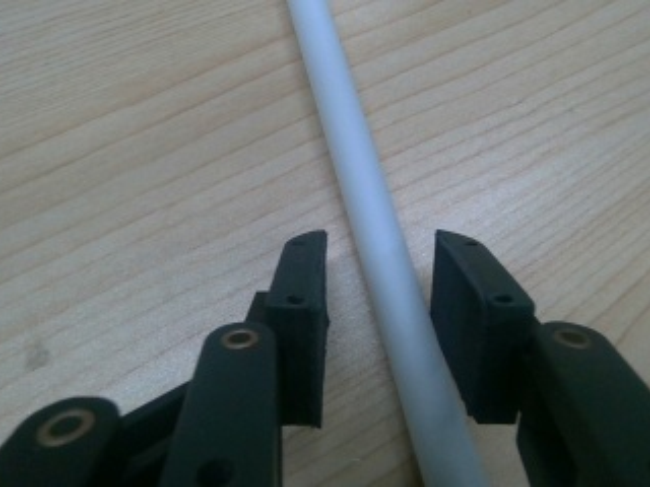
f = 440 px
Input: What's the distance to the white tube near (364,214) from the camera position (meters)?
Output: 0.106
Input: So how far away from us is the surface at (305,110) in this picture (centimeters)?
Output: 13.6
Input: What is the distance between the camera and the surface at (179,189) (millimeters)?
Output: 128
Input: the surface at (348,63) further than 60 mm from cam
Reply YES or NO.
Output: YES
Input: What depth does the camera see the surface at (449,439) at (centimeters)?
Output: 8.3
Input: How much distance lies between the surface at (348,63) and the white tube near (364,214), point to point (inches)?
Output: 2.4
